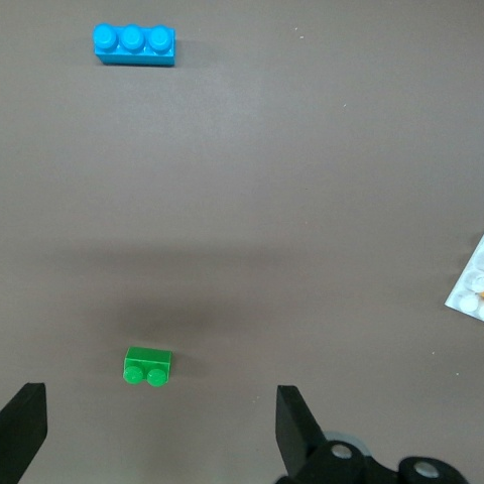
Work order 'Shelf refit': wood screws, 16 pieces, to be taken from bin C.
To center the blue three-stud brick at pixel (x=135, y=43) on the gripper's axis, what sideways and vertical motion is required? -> Left: 4.9 cm, up: 26.6 cm
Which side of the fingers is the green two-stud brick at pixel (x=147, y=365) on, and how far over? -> Left: 4.5 cm
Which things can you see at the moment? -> I can see a blue brick, a green brick, part of a white studded piece and the black parts of a gripper.
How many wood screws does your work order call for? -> It calls for 16 wood screws.
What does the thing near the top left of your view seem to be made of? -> It seems to be made of plastic.
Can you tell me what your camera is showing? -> A few toy building bricks are spread out on a plain grey-brown surface, with parts of a black gripper at the bottom of the view.
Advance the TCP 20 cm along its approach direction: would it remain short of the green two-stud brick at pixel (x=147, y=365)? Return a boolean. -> True
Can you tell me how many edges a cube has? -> A cube has twelve edges.
